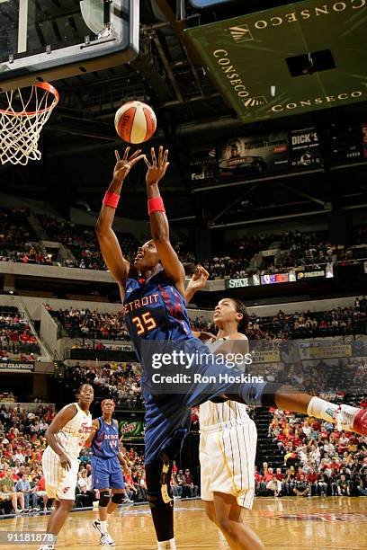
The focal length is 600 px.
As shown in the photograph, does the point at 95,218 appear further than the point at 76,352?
Yes

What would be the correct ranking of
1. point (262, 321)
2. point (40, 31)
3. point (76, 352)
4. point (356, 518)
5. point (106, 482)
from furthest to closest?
point (262, 321) > point (76, 352) > point (356, 518) > point (106, 482) > point (40, 31)

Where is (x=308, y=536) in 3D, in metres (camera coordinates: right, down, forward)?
(1.68, 3.52, 8.10)

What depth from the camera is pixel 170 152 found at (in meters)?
27.9

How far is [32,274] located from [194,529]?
765 inches

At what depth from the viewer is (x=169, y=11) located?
44.3 feet

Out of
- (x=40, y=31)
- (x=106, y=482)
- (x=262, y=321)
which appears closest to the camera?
(x=40, y=31)

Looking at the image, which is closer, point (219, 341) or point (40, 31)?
point (219, 341)

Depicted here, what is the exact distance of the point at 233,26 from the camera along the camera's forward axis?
12.4 m

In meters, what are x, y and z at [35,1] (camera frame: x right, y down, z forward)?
(-1.57, -2.91, 6.41)

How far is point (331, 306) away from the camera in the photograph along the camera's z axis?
28594mm

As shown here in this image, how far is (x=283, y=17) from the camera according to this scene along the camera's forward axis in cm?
1273

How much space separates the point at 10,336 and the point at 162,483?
21558 millimetres

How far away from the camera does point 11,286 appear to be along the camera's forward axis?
27297 millimetres

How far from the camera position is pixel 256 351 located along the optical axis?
71.6 feet

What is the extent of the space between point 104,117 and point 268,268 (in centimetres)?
1059

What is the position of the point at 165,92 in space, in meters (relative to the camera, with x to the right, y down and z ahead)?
(-0.74, -7.39, 24.38)

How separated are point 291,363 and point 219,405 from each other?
20.0 m

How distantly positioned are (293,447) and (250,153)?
46.5ft

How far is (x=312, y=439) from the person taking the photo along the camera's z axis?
17.2 metres

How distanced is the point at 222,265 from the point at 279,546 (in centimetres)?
2418

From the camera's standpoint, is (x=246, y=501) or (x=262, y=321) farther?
(x=262, y=321)

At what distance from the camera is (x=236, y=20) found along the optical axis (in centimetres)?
1234
